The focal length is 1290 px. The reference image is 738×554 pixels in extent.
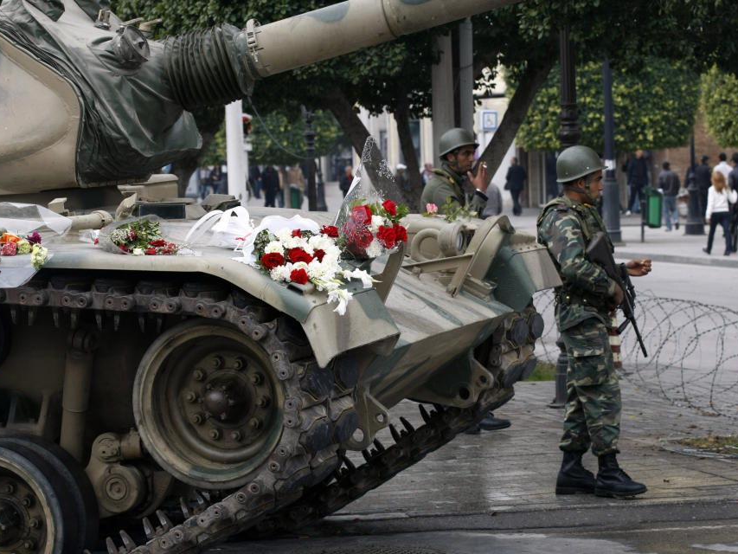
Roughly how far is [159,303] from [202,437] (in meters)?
0.76

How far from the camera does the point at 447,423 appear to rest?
26.1 ft

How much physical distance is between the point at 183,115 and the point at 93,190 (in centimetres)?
100

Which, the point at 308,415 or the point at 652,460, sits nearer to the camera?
the point at 308,415

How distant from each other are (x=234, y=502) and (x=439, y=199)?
4419 millimetres

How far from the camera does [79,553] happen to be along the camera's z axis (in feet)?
21.3

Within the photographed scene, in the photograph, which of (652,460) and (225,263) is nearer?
(225,263)

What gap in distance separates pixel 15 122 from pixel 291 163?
3792 cm

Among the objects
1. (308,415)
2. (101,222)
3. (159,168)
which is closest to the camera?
(308,415)

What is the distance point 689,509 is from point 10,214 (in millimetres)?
4200

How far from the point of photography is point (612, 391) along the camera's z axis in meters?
7.80

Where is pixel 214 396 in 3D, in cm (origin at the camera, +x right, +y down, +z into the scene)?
(-73, 57, 615)

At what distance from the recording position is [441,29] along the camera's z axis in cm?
1339

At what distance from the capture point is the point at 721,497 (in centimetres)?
778

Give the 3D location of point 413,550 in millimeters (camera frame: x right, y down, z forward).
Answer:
(233, 1443, 6823)

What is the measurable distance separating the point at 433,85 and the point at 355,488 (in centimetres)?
751

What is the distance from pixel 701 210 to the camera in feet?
99.9

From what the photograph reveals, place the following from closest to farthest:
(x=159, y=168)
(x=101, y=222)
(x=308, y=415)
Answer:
(x=308, y=415), (x=101, y=222), (x=159, y=168)

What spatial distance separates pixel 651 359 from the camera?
520 inches

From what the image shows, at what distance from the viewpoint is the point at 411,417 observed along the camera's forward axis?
10.7 meters

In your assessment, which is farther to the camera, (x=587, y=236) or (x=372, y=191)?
(x=587, y=236)

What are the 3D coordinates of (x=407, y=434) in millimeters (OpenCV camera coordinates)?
(240, 967, 7948)

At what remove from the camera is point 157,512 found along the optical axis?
20.7ft
